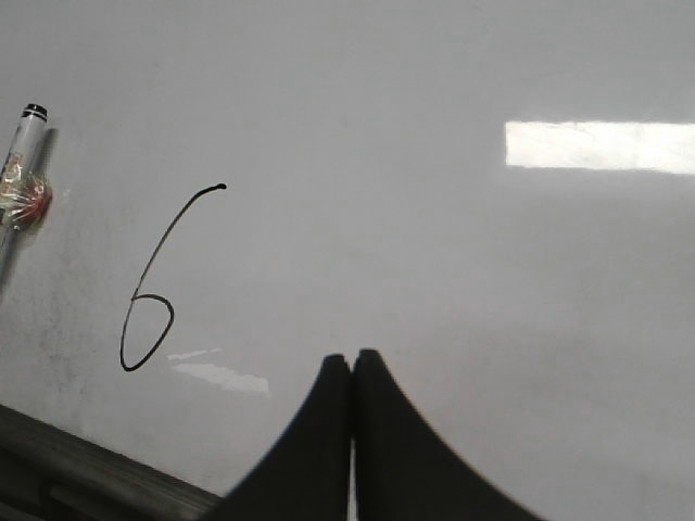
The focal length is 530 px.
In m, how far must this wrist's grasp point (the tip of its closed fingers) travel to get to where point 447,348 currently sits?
0.132

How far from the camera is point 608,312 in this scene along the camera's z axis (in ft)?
0.725

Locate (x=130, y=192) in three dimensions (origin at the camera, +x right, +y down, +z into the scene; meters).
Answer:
(-0.148, -0.038, 0.358)

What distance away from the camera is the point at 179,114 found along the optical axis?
1.215 ft

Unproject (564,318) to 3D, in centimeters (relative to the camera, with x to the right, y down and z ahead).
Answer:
(9.0, 2.9, 22.7)

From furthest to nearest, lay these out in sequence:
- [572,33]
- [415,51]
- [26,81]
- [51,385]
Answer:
1. [26,81]
2. [51,385]
3. [415,51]
4. [572,33]

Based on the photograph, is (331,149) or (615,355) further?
(331,149)

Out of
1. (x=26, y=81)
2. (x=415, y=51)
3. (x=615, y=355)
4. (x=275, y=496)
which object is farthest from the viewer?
(x=26, y=81)

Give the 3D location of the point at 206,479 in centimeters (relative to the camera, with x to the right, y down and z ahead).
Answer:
(-7.3, 11.5, 26.8)

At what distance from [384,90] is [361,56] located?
33 mm

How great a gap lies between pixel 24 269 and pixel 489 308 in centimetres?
32.2

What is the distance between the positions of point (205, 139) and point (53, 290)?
14.3 cm

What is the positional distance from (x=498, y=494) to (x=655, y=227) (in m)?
0.196

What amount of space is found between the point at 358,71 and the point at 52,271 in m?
0.244

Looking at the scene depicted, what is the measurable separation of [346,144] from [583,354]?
0.162 m

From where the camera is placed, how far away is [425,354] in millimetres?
245

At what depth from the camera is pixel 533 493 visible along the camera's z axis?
0.212 m

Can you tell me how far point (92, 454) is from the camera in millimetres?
298

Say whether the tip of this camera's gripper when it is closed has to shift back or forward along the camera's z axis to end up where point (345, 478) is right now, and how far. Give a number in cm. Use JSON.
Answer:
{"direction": "back", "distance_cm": 4.5}

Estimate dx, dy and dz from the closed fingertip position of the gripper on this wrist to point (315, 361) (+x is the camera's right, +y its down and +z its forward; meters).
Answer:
(-0.019, 0.025, 0.149)

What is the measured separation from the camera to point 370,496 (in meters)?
0.075

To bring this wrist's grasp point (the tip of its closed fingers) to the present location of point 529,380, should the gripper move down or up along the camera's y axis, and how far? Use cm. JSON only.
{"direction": "down", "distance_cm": 2.3}

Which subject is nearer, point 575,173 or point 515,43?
point 575,173

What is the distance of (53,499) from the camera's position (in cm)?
30.5

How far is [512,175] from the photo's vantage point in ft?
0.839

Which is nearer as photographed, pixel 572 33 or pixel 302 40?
pixel 572 33

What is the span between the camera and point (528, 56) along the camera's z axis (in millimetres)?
274
